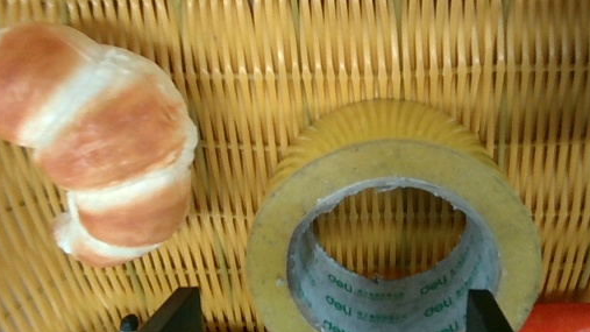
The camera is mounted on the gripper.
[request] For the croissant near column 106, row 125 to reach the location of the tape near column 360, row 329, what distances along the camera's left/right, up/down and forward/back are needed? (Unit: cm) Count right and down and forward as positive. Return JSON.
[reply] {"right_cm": 8.4, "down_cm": 8.7, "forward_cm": 4.8}
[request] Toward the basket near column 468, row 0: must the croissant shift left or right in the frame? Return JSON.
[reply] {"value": "right"}
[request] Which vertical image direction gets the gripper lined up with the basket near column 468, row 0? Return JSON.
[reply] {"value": "up"}
